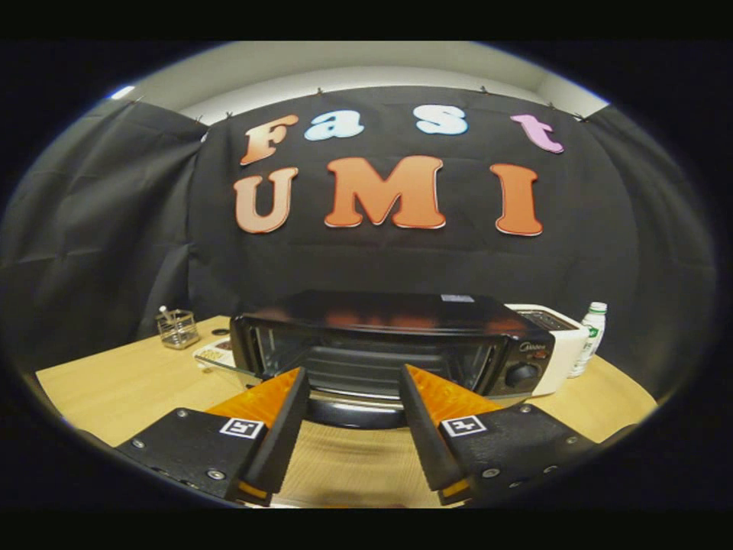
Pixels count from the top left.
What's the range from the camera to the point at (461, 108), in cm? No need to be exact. 68 centimeters, roughly.
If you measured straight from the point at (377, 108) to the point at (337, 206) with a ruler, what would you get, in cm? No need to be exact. 49 centimeters
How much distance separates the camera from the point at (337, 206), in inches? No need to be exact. Looks like 33 inches.
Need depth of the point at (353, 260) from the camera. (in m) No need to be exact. Approximately 0.84 meters.
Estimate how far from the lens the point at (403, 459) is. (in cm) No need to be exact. It's about 22 centimeters away.
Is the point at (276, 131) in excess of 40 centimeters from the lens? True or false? true
